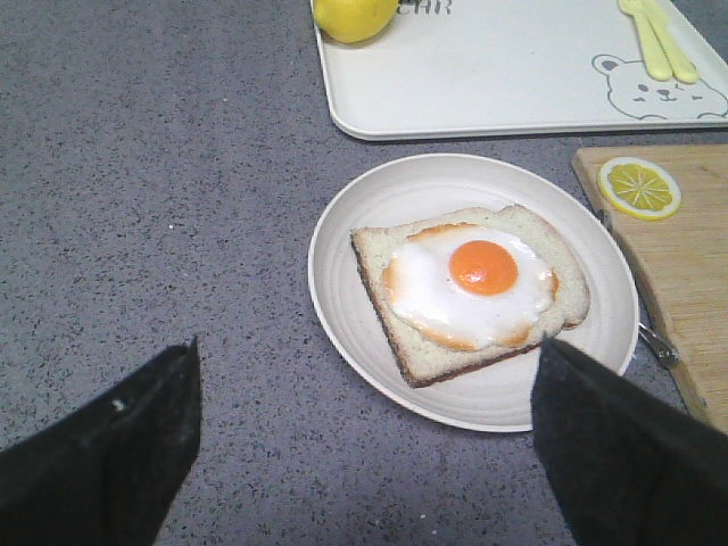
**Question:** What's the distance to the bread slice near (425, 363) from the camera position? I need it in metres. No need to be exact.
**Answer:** 0.31 metres

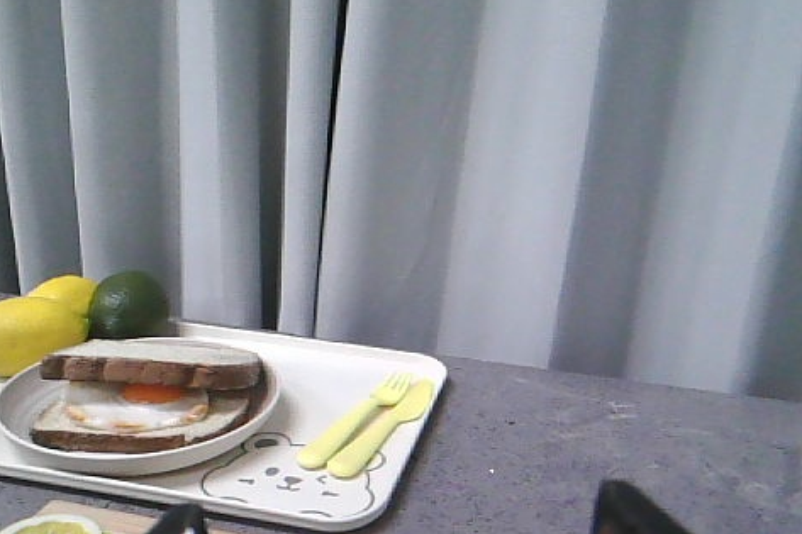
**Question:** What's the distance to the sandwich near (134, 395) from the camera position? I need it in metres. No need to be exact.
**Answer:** 0.59 metres

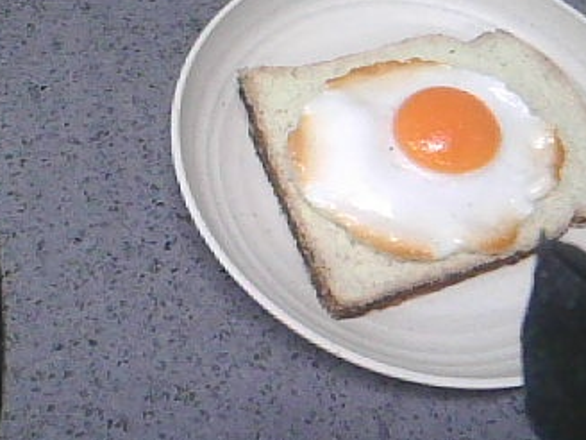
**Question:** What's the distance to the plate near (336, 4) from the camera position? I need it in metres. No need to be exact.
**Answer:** 0.40 metres

